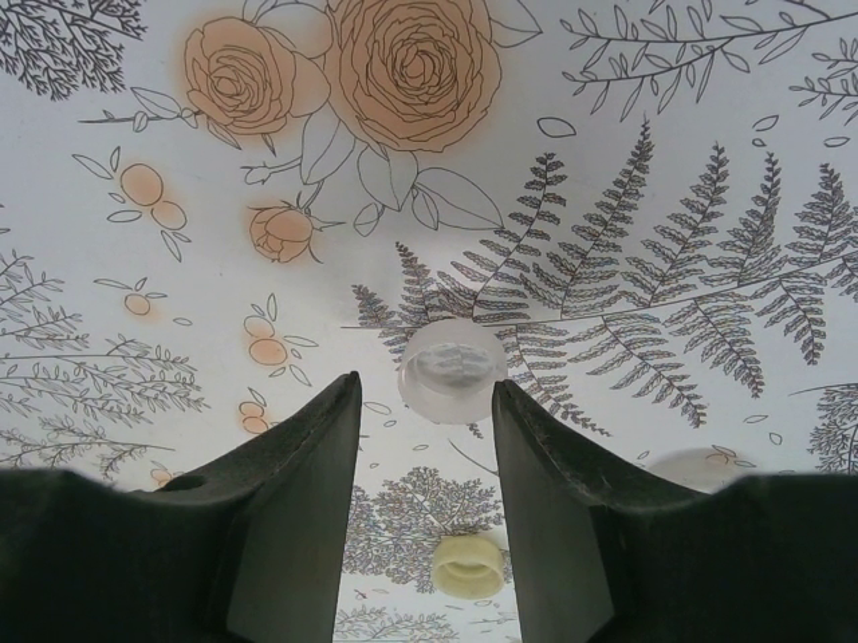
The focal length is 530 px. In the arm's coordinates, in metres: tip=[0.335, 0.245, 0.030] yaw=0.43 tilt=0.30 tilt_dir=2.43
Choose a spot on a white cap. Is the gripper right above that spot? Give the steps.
White cap: pixel (452, 371)
Going straight down, the gripper lands at: (432, 355)
Gap right in the image ~ 0.006 m
Gap up in the image ~ -0.005 m
Image right, in the arm's axes = (cos(yaw), sin(yaw)) = (cos(0.43), sin(0.43)) = (0.909, 0.417)
Image up, in the arm's axes = (-sin(yaw), cos(yaw)) = (-0.417, 0.909)
Move = gap right * image right + gap up * image up = 0.006 * (0.909, 0.417) + (-0.005) * (-0.417, 0.909) = (0.008, -0.002) m
Target = tip + move = (0.335, 0.245) + (0.008, -0.002) = (0.343, 0.243) m
Length of the move = sqrt(0.008**2 + (-0.002)**2) = 0.008 m
Lined up (within 0.02 m)? 0.008 < 0.02, so yes
